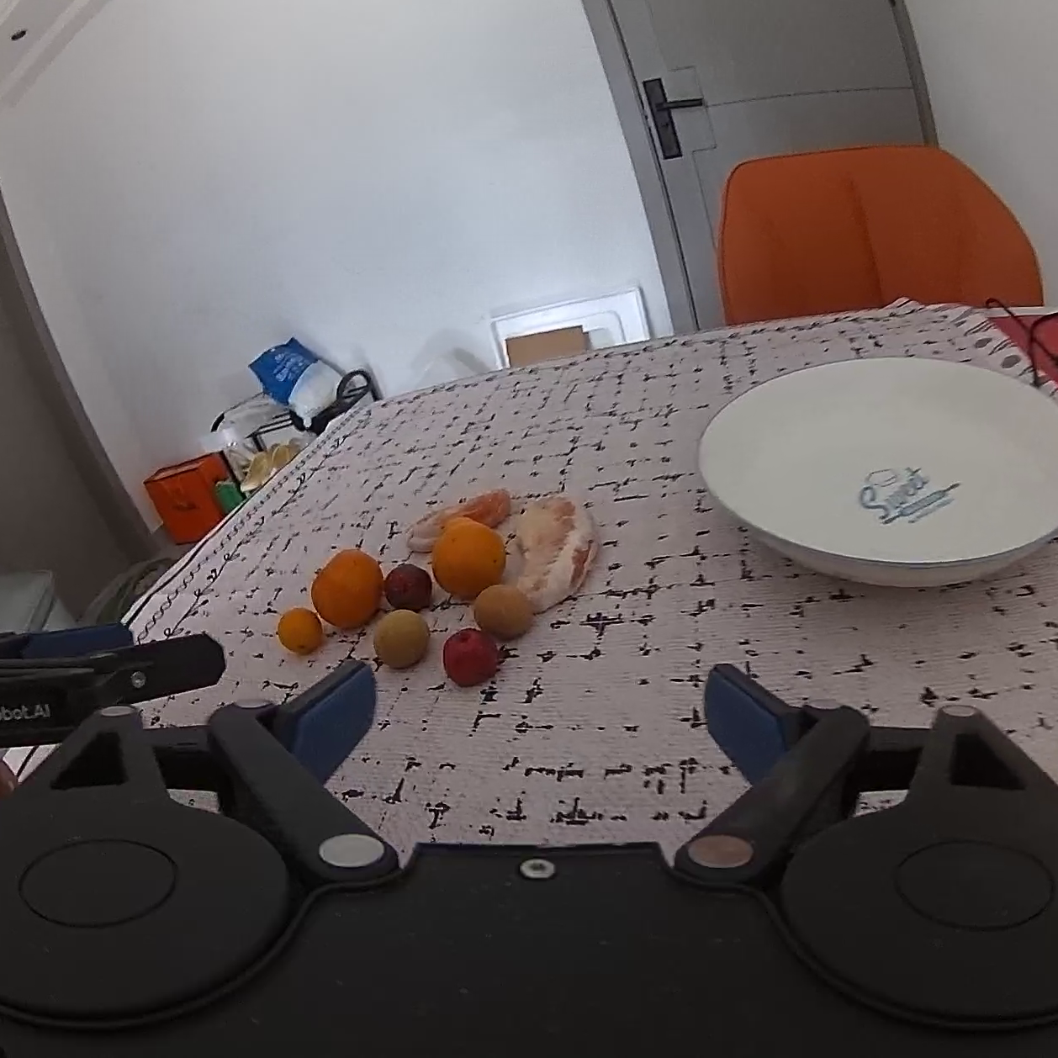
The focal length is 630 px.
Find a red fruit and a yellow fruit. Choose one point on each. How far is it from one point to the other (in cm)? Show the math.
Red fruit: at (470, 653), depth: about 26.5 cm
Yellow fruit: at (298, 626), depth: about 31.7 cm
Gap in the image plane: about 10.0 cm
Depth gap = 31.7 - 26.5 = 5.2 cm
Straight-line distance = sqrt(gap in the image plane^2 + depth gap^2) = sqrt(10.0^2 + 5.2^2) = 11.3 cm
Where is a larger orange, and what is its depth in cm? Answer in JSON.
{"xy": [349, 585], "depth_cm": 31.9}
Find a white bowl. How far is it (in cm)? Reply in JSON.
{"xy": [872, 471], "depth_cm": 30.4}
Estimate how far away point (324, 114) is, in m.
1.569
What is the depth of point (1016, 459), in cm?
25.5
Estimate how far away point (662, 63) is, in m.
1.330
